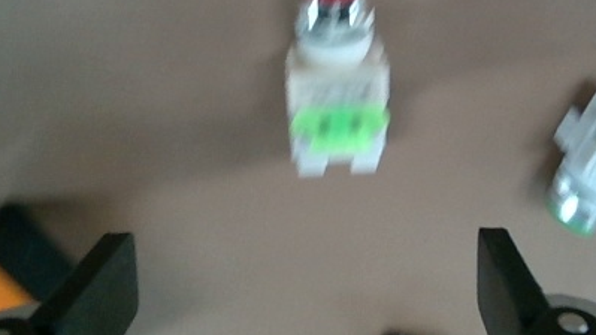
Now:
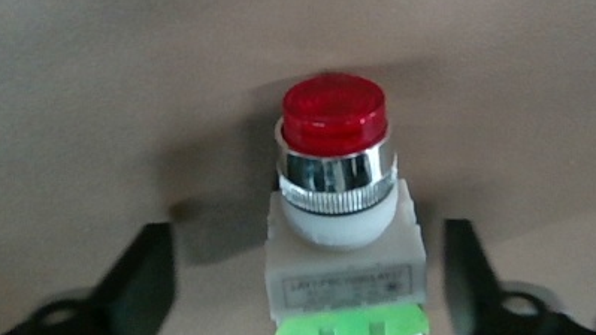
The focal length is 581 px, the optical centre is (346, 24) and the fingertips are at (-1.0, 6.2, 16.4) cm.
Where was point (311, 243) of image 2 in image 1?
[316, 66]
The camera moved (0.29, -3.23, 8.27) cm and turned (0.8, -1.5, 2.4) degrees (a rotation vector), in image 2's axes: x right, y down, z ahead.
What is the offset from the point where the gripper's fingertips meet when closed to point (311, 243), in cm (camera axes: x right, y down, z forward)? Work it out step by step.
Match in image 1: (316, 66)
Lens distortion: small
Without the rotation = (316, 66) rotated by (-0.8, 1.5, -2.4) degrees = (333, 75)
Disparity in y = 75 - 243 = -168 px
Pixels from centre = 75 - 24 = 51 px
Depth = (focal length * move down - pixels from centre * move ahead) / disparity = (581 * (-3.23) - 51 * 8.27) / (-168) = (-1876.63 - 421.77) / (-168) = -2298.4 / (-168) = 13.7 cm
Right of the camera = (x - centre x) * depth / focal length = (311 - 346) * 13.7 / 581 = -0.8 cm
Down from the camera = (y - centre y) * depth / focal length = (243 - 24) * 13.7 / 581 = 5.2 cm
Offset = (right, down, depth) - fingertips = (-0.8, 5.2, 13.7) - (-1.0, 6.2, 16.4) = (0.2, -1.0, -2.7) cm
If I closed now, would that point be between the fingertips? maybe
